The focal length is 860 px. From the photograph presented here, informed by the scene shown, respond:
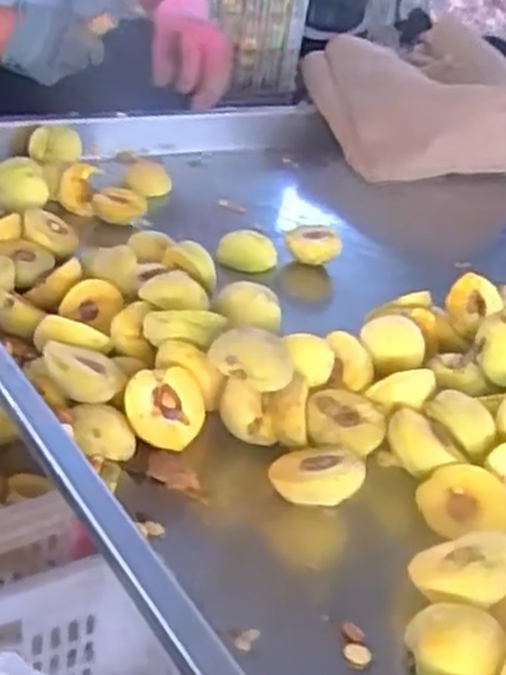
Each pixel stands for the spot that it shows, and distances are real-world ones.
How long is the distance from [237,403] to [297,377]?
0.059 metres

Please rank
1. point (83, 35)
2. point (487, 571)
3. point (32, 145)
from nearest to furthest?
point (487, 571), point (32, 145), point (83, 35)

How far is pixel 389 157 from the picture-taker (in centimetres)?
119.0

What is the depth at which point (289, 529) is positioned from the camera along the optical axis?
0.586m

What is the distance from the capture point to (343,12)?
2.462m

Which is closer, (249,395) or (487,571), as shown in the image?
(487,571)

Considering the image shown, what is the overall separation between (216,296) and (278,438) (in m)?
0.173

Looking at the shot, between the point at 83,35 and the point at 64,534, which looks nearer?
the point at 64,534

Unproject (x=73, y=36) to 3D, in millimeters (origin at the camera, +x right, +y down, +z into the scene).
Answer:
(-222, -367, 1067)

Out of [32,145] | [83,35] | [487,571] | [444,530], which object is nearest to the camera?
[487,571]

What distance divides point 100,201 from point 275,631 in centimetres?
56.1

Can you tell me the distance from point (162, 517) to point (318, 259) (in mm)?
423

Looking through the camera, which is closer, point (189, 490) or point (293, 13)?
point (189, 490)

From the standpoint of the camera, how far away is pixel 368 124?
3.803ft

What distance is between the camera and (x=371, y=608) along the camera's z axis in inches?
20.80

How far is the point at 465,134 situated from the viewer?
117.4 centimetres

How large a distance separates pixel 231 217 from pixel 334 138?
10.66 inches

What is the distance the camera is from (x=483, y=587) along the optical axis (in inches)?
19.94

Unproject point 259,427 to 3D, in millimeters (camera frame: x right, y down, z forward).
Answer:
(4, 67, 628)

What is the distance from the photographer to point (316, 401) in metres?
0.654

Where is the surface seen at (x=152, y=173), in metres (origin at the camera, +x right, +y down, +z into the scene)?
(-0.120, -0.191, 1.023)

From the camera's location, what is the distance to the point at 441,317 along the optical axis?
783mm

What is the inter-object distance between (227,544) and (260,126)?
2.549ft
